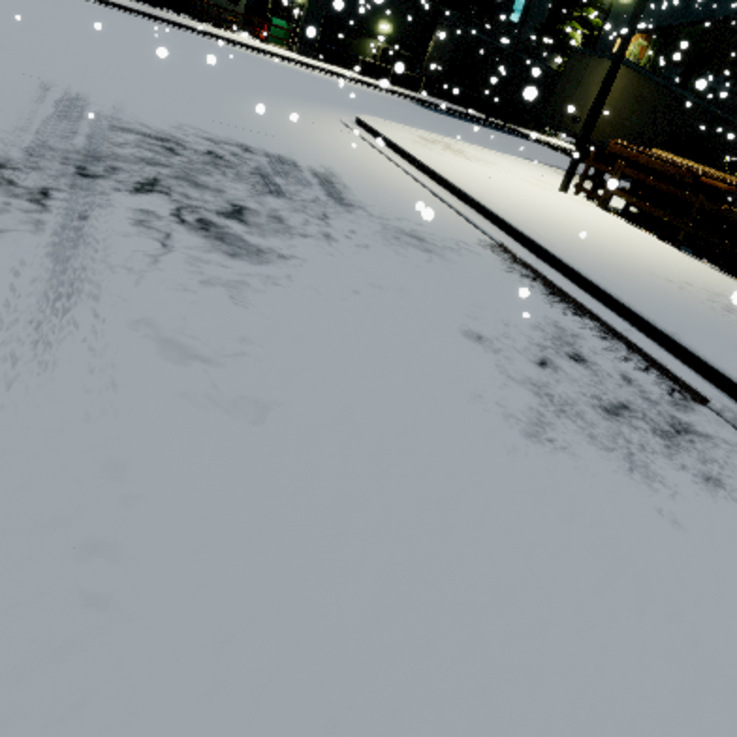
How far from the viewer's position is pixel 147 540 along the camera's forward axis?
8.86 feet

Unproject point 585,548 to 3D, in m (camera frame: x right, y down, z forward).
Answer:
(1.24, 1.01, 3.41)

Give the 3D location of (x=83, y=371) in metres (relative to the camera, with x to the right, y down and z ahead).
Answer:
(-1.62, 0.00, 3.58)

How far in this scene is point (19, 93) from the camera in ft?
28.5

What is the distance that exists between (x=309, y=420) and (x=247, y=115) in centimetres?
1074

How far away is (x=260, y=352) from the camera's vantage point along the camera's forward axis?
169 inches

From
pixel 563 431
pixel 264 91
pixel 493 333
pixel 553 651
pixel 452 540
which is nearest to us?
pixel 553 651

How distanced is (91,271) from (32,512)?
97.9 inches

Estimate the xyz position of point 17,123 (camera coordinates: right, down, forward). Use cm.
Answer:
(-422, -300, 740)

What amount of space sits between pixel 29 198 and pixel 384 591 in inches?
190

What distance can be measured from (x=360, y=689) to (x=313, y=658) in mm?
210

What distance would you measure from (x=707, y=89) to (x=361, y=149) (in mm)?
29452

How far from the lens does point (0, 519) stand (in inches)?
103

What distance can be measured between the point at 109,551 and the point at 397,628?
48.4 inches

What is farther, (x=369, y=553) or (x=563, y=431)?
(x=563, y=431)

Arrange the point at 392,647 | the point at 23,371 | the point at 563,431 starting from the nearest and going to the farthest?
the point at 392,647, the point at 23,371, the point at 563,431

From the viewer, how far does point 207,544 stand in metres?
2.77

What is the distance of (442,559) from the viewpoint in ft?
10.0

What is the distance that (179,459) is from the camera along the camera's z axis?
125 inches

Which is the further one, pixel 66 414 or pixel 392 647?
pixel 66 414

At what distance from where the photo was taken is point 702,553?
3.68m

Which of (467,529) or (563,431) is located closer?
(467,529)

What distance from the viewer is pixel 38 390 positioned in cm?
334
